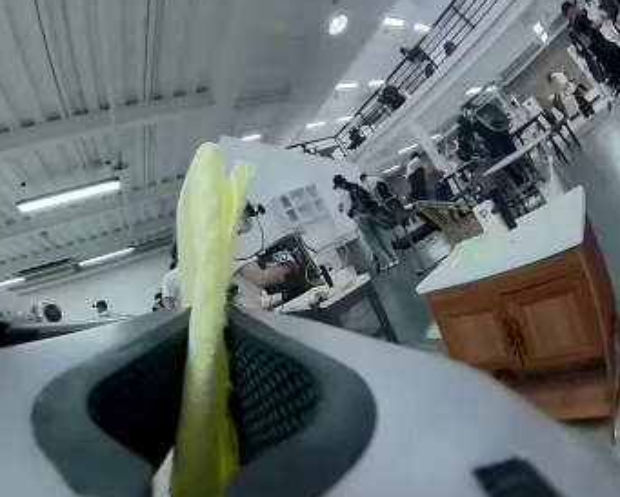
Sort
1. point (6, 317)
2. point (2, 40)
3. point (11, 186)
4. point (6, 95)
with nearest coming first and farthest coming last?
point (6, 317), point (2, 40), point (6, 95), point (11, 186)

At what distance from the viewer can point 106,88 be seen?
59.61 inches

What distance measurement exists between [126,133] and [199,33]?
136.6 cm

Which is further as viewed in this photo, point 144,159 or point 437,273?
point 144,159

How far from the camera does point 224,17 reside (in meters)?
1.531

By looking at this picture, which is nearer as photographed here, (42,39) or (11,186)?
(42,39)

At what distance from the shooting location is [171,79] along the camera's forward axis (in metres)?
1.850

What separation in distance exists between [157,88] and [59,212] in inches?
104.70

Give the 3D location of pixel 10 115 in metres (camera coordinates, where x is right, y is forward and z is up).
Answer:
(-2.283, 1.118, 0.904)

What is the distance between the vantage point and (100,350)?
0.208 ft

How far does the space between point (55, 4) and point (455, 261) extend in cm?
248.4

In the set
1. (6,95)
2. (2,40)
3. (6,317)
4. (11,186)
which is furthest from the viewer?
(11,186)

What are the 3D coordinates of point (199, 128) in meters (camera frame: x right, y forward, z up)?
(-1.205, 2.705, 1.330)

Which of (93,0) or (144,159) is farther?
(144,159)

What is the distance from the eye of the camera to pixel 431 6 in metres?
4.666

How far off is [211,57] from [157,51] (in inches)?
20.44

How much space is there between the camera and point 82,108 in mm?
1547

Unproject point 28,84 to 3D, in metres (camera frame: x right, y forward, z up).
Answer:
(-1.942, 1.017, 1.067)

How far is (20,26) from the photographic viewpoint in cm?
64.2

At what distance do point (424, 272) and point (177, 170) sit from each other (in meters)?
3.442

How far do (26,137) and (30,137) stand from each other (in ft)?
0.115

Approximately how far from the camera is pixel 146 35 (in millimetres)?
1293

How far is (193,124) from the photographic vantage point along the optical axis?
2.662 meters
